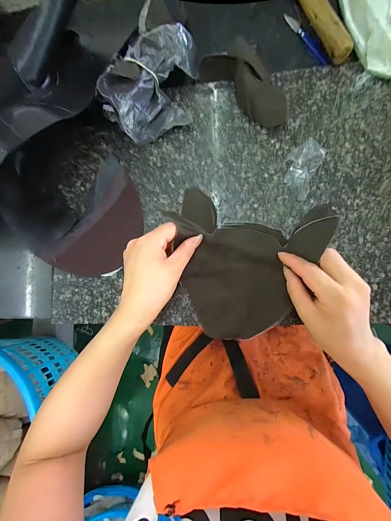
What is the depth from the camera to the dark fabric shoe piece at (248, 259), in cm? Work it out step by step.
Edge pixels: (163, 214), (338, 214)
Actual span across the line of sight ≈ 21.3 cm
Span in pixels = 338 - 163 = 175 px
Focal length ≈ 230 px
Distance from the camera = focal length × actual span / span in pixels = 230 × 21.3 / 175 = 28.0 cm
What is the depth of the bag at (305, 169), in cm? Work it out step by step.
Edge pixels: (313, 139), (290, 189)
Actual span across the line of sight ≈ 7.3 cm
Span in pixels = √((313 - 290)² + (189 - 139)²) = 55 px
Distance from the camera = focal length × actual span / span in pixels = 230 × 7.3 / 55 = 30.5 cm
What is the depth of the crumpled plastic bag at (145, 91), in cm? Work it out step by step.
Edge pixels: (146, 32), (145, 143)
Actual span across the line of sight ≈ 15.1 cm
Span in pixels = √((146 - 145)² + (143 - 32)²) = 111 px
Distance from the camera = focal length × actual span / span in pixels = 230 × 15.1 / 111 = 31.3 cm
